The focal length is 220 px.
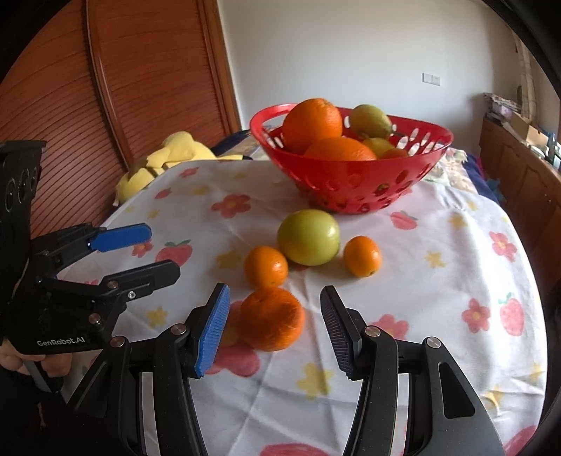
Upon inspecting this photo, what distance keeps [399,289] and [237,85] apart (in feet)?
7.75

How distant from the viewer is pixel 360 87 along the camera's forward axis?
1.47 meters

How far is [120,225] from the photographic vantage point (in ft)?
0.97

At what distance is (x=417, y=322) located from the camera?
13.3cm

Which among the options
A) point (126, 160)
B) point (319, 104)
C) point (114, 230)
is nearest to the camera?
point (114, 230)

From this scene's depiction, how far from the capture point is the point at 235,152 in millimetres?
1032

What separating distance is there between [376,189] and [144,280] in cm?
19.5

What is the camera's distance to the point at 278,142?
28.0 centimetres

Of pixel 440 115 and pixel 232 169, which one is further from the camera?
pixel 440 115

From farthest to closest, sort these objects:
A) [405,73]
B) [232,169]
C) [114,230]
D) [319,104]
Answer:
[405,73]
[232,169]
[319,104]
[114,230]

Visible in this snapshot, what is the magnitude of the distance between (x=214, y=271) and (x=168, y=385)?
15.8 cm

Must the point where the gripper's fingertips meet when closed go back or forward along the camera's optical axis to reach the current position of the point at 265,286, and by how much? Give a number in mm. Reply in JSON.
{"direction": "forward", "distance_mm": 34}

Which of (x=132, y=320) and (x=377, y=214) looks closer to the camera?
(x=132, y=320)

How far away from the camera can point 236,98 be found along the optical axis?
1.96 metres

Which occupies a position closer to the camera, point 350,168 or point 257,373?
point 257,373

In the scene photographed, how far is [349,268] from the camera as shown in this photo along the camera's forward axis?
0.17 metres

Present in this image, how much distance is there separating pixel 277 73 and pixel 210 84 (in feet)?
3.28

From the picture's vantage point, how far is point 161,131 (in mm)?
807

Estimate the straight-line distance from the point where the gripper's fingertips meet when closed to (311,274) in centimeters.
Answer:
6.4

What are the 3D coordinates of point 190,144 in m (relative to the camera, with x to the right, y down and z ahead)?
(-0.293, -0.306, 0.669)

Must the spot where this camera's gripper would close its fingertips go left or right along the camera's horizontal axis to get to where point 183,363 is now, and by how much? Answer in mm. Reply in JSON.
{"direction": "left", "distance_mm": 34}

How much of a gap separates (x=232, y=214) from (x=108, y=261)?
0.19 meters

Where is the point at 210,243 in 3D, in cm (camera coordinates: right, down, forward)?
(-7.2, 1.2, 23.3)

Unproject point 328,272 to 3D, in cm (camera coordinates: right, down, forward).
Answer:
(4.7, 3.6, 18.5)

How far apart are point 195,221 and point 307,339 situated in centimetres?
20.1

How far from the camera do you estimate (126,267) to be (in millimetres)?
220

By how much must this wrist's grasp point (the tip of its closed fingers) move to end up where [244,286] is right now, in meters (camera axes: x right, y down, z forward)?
(-0.028, 0.011, 0.058)
